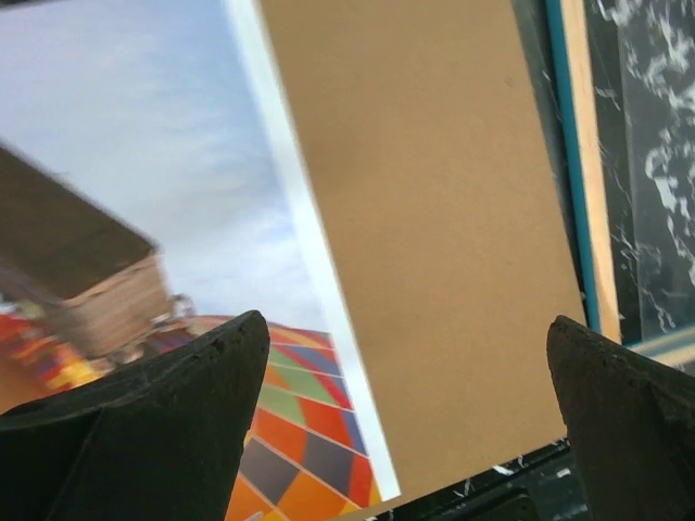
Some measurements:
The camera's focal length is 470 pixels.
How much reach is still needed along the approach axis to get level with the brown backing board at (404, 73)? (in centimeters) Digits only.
20.1
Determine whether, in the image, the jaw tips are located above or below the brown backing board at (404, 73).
below
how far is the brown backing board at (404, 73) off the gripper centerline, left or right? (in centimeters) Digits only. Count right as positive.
-0.4
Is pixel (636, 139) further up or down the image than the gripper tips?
up
